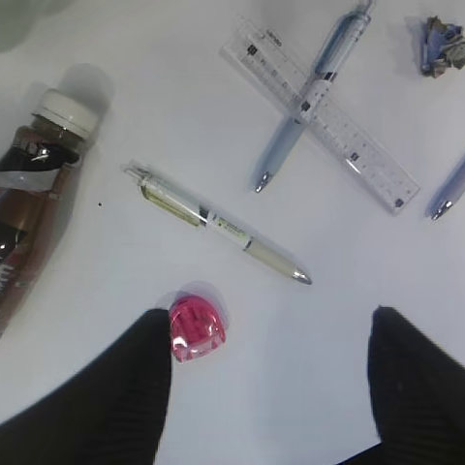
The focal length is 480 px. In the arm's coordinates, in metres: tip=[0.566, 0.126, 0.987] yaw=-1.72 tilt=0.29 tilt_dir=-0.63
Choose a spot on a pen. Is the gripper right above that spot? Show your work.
Pen: pixel (217, 223)
Where the gripper would land: (225, 228)
Offset right in the picture: about -0.006 m
Offset up in the picture: about 0.003 m
Picture right, in the arm's axes = (cos(yaw), sin(yaw)) = (cos(-1.72), sin(-1.72)) = (-0.149, -0.989)
Picture up, in the arm's axes = (-sin(yaw), cos(yaw)) = (0.989, -0.149)
Move = offset right * picture right + offset up * picture up = -0.006 * (-0.149, -0.989) + 0.003 * (0.989, -0.149) = (0.004, 0.005) m
Target = tip + move = (0.566, 0.126) + (0.004, 0.005) = (0.570, 0.131) m
Length of the move = sqrt(0.004^2 + 0.005^2) = 0.006 m
Lined up (within 0.02 m)? 0.006 < 0.02, so yes
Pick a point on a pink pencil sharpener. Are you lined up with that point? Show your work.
Pink pencil sharpener: pixel (196, 327)
Where the gripper would land: (225, 228)
Offset right in the picture: about -0.020 m
Offset up in the picture: about -0.067 m
Picture right, in the arm's axes = (cos(yaw), sin(yaw)) = (cos(-1.72), sin(-1.72)) = (-0.149, -0.989)
Picture up, in the arm's axes = (-sin(yaw), cos(yaw)) = (0.989, -0.149)
Move = offset right * picture right + offset up * picture up = -0.020 * (-0.149, -0.989) + (-0.067) * (0.989, -0.149) = (-0.063, 0.030) m
Target = tip + move = (0.566, 0.126) + (-0.063, 0.030) = (0.503, 0.156) m
Length of the move = sqrt((-0.063)^2 + 0.030^2) = 0.070 m
Lined up (within 0.02 m)? 0.070 >= 0.02, so no
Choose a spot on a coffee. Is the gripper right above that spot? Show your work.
Coffee: pixel (9, 252)
Where the gripper would land: (225, 228)
Offset right in the picture: about -0.121 m
Offset up in the picture: about -0.006 m
Picture right, in the arm's axes = (cos(yaw), sin(yaw)) = (cos(-1.72), sin(-1.72)) = (-0.149, -0.989)
Picture up, in the arm's axes = (-sin(yaw), cos(yaw)) = (0.989, -0.149)
Move = offset right * picture right + offset up * picture up = -0.121 * (-0.149, -0.989) + (-0.006) * (0.989, -0.149) = (0.012, 0.121) m
Target = tip + move = (0.566, 0.126) + (0.012, 0.121) = (0.578, 0.247) m
Length of the move = sqrt(0.012^2 + 0.121^2) = 0.122 m
Lined up (within 0.02 m)? 0.122 >= 0.02, so no
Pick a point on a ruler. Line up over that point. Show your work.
Ruler: pixel (324, 116)
Where the gripper would land: (225, 228)
Offset right in the picture: about 0.067 m
Offset up in the picture: about 0.076 m
Picture right, in the arm's axes = (cos(yaw), sin(yaw)) = (cos(-1.72), sin(-1.72)) = (-0.149, -0.989)
Picture up, in the arm's axes = (-sin(yaw), cos(yaw)) = (0.989, -0.149)
Move = offset right * picture right + offset up * picture up = 0.067 * (-0.149, -0.989) + 0.076 * (0.989, -0.149) = (0.065, -0.078) m
Target = tip + move = (0.566, 0.126) + (0.065, -0.078) = (0.631, 0.048) m
Length of the move = sqrt(0.065^2 + (-0.078)^2) = 0.102 m
Lined up before moving (within 0.02 m)? 0.102 >= 0.02, so no
